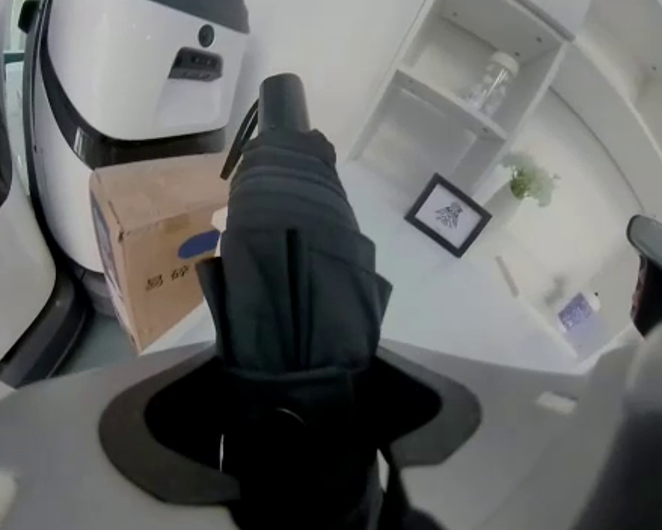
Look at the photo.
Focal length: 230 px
How far from the camera would you say the spot at (299,338) is? Use millimeters.
=> 82
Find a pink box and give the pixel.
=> Not in the image.
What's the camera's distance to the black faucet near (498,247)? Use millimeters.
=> Not found.
